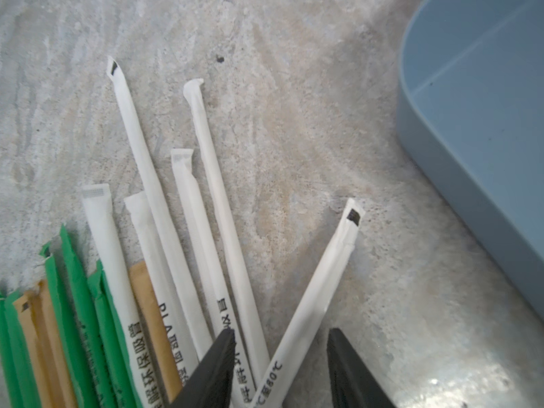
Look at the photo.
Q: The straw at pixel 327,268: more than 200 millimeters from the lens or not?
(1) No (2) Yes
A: 1
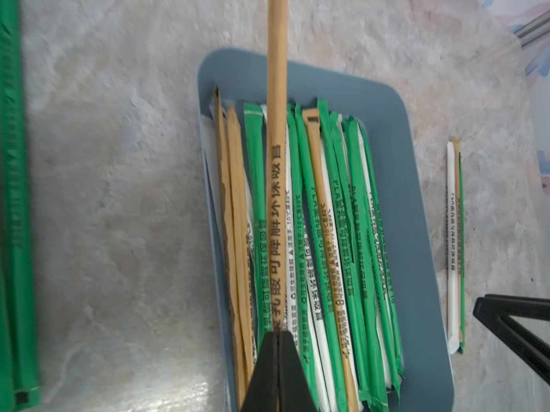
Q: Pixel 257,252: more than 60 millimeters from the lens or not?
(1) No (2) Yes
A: 2
